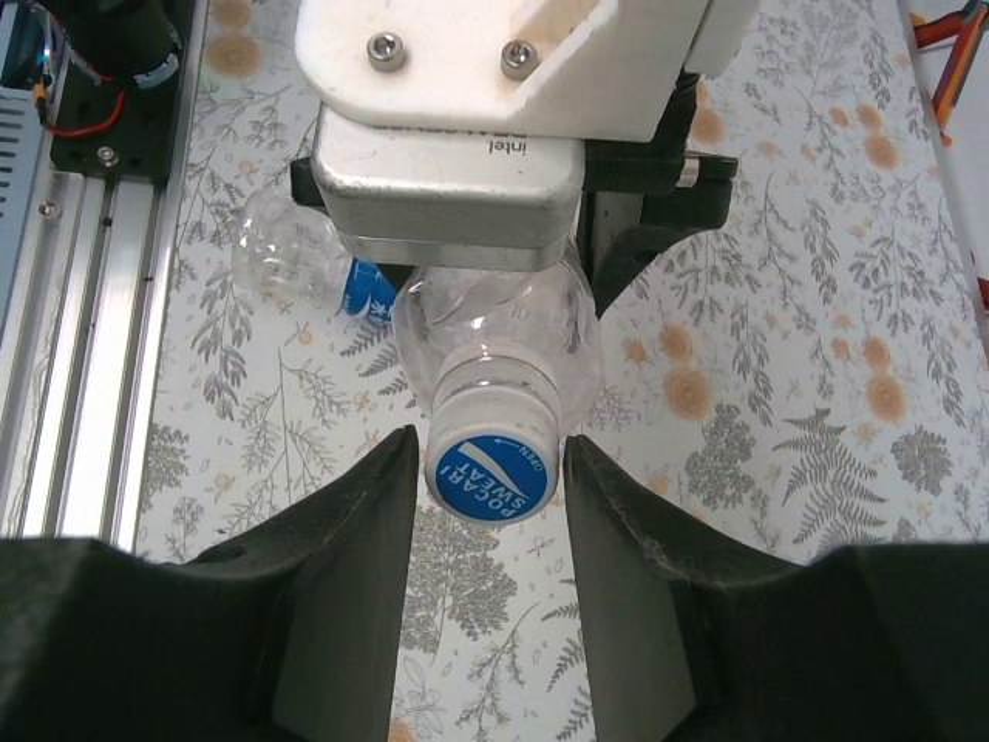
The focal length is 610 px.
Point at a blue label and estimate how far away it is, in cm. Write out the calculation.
Location: (492, 478)
Endpoints: (436, 478), (547, 478)
Size in the image = 547 - 436 = 111 px
Physical size: about 2.4 cm
Depth = focal length * physical size / size in the image = 610 * 2.4 / 111 = 13.2 cm
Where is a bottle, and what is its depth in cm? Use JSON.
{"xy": [499, 348], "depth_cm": 14.8}
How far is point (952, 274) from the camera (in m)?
0.589
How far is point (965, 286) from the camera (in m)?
0.589
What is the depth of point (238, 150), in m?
0.442
